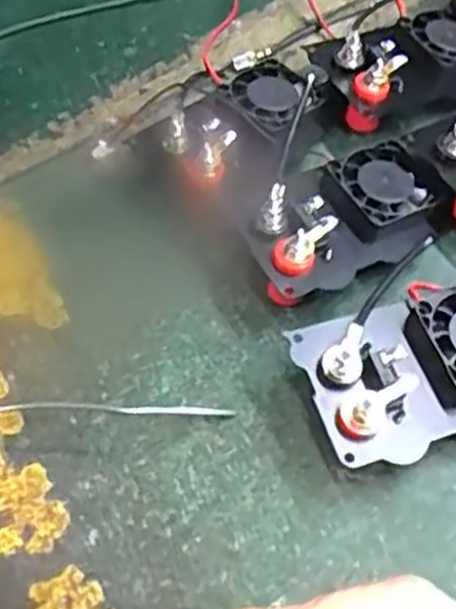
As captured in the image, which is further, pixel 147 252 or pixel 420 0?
pixel 420 0

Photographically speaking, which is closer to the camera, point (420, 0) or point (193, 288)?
point (193, 288)

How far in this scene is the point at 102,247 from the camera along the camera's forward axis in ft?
1.129

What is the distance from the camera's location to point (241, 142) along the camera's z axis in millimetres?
339

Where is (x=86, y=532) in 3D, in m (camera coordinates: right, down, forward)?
(-0.050, 0.080, 0.292)

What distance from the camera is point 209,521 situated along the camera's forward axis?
0.289 metres

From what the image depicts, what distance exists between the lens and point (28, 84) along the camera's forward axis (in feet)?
1.315

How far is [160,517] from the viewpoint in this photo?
292mm

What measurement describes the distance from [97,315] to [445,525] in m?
0.158

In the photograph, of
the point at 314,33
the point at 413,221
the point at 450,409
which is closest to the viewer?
the point at 450,409

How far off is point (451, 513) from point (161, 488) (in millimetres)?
104

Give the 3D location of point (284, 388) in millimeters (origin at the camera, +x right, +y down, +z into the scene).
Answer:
(22, 32, 310)

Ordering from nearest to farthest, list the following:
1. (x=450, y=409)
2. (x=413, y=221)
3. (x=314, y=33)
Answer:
1. (x=450, y=409)
2. (x=413, y=221)
3. (x=314, y=33)

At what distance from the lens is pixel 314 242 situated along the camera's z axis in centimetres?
30.3

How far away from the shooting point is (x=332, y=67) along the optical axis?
14.05 inches

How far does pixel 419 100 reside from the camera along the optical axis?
0.349m

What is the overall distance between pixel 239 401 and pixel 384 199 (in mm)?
101

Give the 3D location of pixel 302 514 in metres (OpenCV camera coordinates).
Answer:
(0.027, 0.074, 0.287)

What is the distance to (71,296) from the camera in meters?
0.342

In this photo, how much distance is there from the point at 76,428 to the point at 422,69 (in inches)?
8.49

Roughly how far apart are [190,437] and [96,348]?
0.182 feet

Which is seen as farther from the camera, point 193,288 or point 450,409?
point 193,288

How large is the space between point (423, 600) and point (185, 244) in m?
0.179
